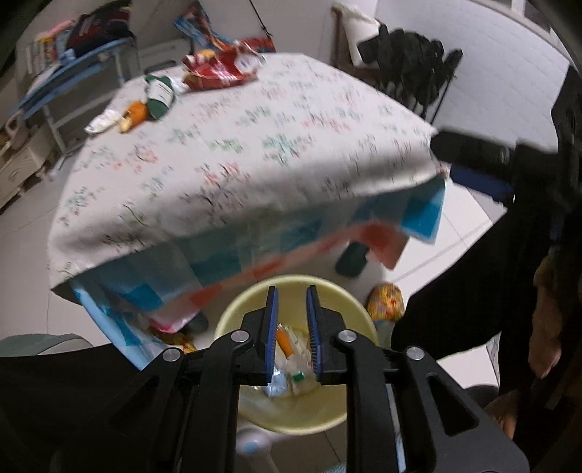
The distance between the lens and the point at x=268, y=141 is 18.9 cm.
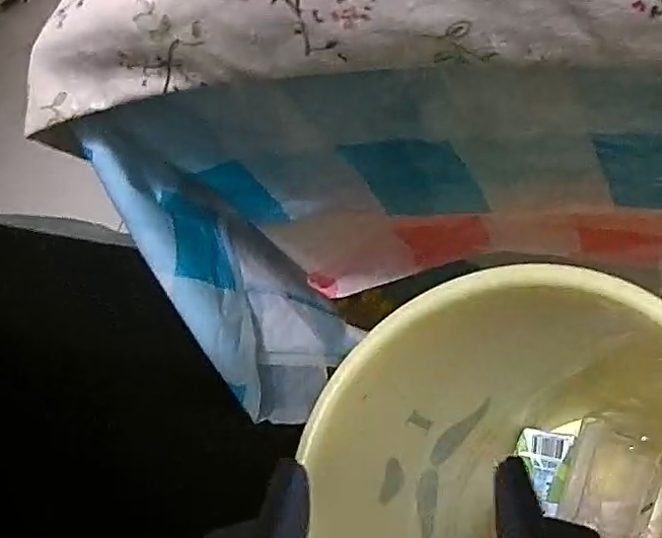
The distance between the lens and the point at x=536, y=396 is 40.1 cm.
